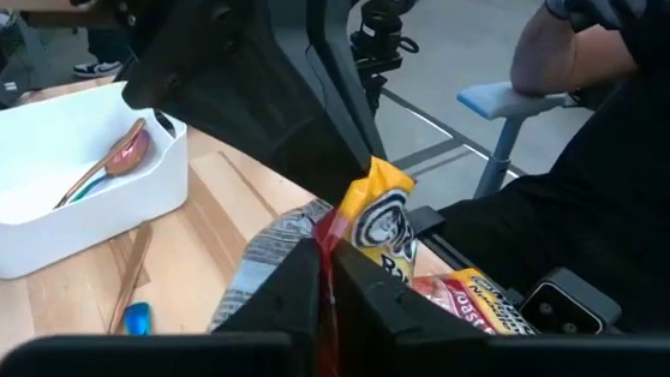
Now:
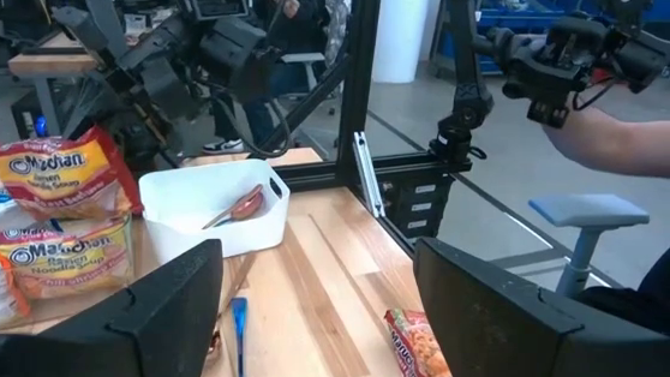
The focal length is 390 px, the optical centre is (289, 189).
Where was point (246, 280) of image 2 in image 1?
[144, 270]
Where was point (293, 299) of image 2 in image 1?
[220, 285]
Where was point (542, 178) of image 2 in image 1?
[436, 70]
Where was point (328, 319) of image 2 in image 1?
hidden
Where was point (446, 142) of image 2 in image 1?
[373, 33]
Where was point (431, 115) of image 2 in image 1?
hidden
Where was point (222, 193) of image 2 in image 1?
[88, 138]
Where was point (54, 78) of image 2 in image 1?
out of view
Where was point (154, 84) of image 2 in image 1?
out of view
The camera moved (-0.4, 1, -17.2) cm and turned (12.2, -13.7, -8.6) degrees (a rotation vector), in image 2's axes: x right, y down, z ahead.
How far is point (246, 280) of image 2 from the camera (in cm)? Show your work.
In image 1: (144, 270)
Lens distortion: small
With the camera's turn undone = (144, 270) rotated by (-12.2, 13.7, 8.6) degrees = (221, 337)
Disparity in y = 337 − 280 = 57 px
Pixels from centre = 337 − 189 = 148 px
Depth = (focal length × move down − pixels from centre × move ahead) ÷ disparity = (390 × 1 − 148 × (-17.2)) ÷ 57 = (390 − (-2545.6)) ÷ 57 = 2935.6 ÷ 57 = 51.5 cm
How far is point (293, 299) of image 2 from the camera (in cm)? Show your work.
In image 1: (220, 285)
Lens distortion: small
With the camera's turn undone = (220, 285) rotated by (-12.2, 13.7, 8.6) degrees = (291, 371)
Disparity in y = 371 − 299 = 72 px
Pixels from centre = 371 − 189 = 182 px
Depth = (focal length × move down − pixels from centre × move ahead) ÷ disparity = (390 × 1 − 182 × (-17.2)) ÷ 72 = (390 − (-3130.4)) ÷ 72 = 3520.4 ÷ 72 = 48.9 cm
